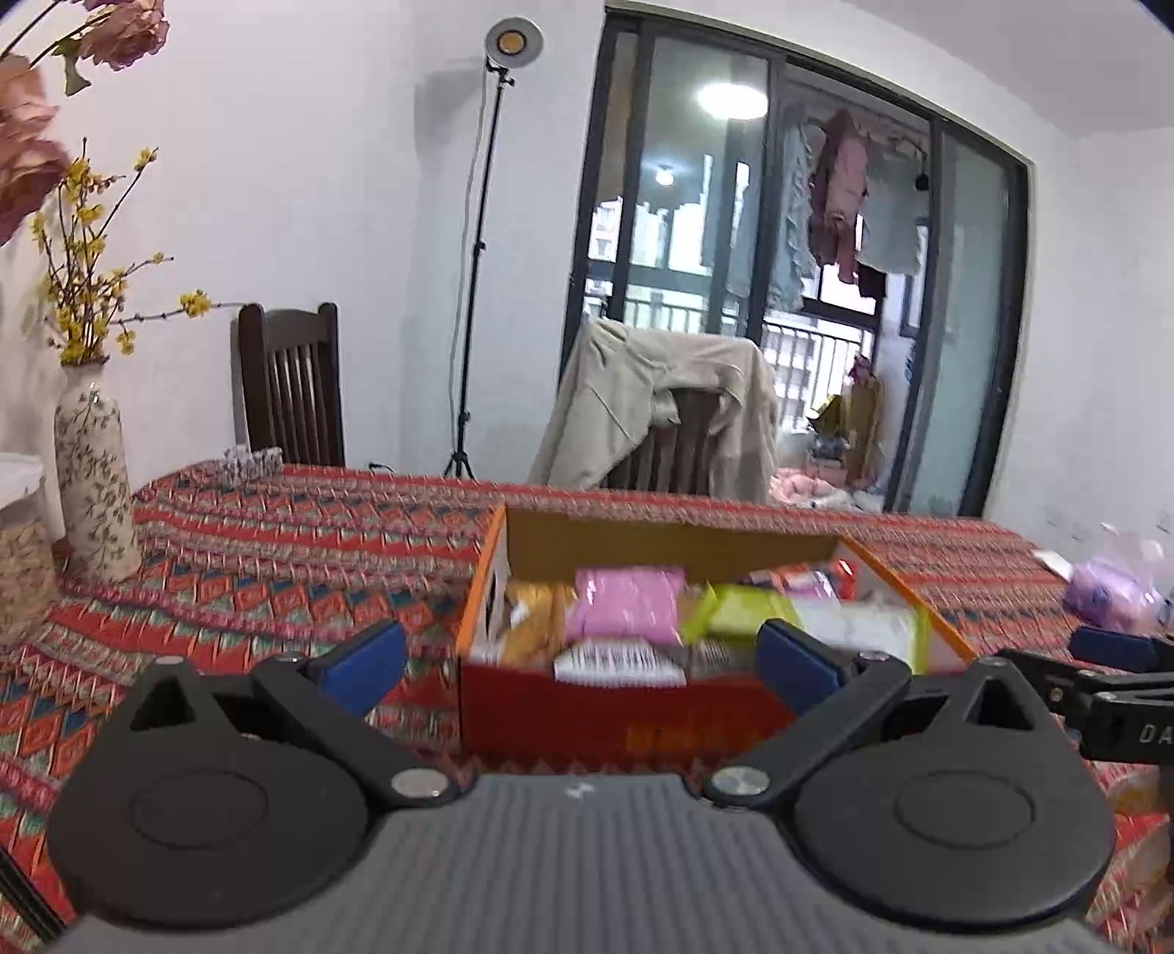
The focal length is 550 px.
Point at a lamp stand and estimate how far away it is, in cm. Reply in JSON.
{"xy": [470, 294], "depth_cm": 165.6}
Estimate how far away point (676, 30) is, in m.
1.643
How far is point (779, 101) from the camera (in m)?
1.791
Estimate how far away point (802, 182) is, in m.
2.333
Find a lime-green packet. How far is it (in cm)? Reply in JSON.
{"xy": [738, 613], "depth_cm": 31.6}
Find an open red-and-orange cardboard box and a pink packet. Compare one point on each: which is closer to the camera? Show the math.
Open red-and-orange cardboard box: pixel (624, 716), depth ~ 26.4 cm
Pink packet: pixel (628, 606), depth ~ 32.9 cm
Comparison: 26.4 < 32.9
Answer: open red-and-orange cardboard box
